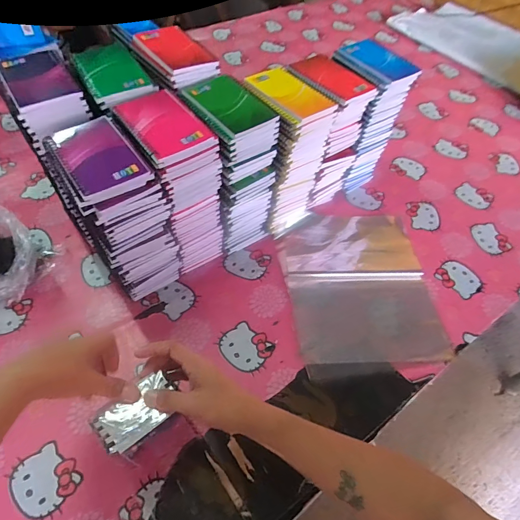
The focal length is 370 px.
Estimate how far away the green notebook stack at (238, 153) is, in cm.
65.1
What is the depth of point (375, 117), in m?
0.698
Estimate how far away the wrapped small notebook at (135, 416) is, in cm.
41.9
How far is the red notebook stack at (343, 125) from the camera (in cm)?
70.7
